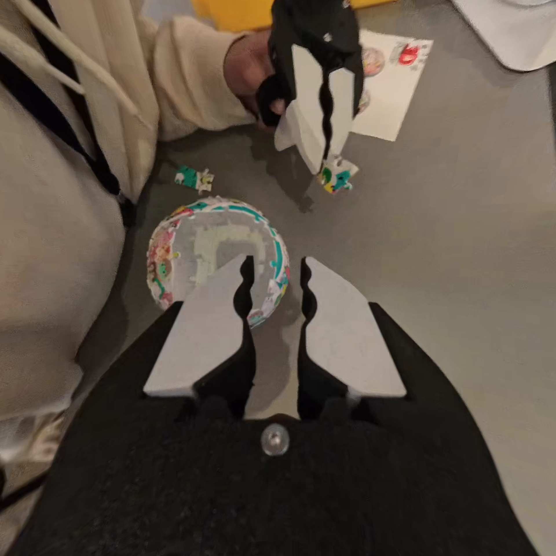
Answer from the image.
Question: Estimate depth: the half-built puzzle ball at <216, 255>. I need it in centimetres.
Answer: Roughly 17.6 cm from the viewpoint.

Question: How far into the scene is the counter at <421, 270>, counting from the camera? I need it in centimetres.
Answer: The depth is 26.6 cm.

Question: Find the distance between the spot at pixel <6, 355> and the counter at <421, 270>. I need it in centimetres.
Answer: I'd say 40.6 cm.

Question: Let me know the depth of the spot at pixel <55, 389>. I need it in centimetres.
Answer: I'd estimate 25.9 cm.

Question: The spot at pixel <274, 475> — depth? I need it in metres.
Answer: 0.044 m or so.

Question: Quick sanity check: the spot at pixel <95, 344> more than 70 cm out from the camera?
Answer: No.

